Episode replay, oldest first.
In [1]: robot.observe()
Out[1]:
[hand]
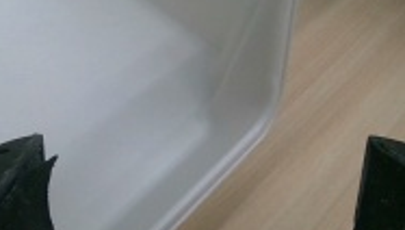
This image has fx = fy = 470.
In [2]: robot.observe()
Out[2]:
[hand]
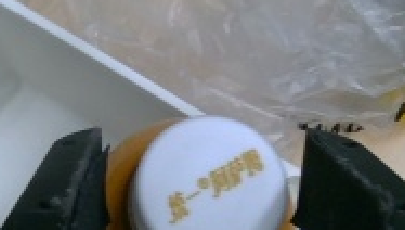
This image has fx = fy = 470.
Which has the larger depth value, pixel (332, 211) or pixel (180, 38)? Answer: pixel (180, 38)
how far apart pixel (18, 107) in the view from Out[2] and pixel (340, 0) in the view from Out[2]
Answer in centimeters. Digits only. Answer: 17.8
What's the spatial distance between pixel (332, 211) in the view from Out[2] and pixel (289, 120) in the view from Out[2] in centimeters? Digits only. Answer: 15.2
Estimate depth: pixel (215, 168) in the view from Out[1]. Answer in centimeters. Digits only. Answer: 16.7
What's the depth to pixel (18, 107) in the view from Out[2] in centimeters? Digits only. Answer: 25.9
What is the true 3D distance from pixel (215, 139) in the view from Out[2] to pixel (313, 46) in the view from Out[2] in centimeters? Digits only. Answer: 14.2
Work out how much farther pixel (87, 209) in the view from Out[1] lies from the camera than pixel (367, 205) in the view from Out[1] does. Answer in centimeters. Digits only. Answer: 8.1
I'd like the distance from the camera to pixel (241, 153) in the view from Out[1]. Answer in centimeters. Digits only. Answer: 17.4
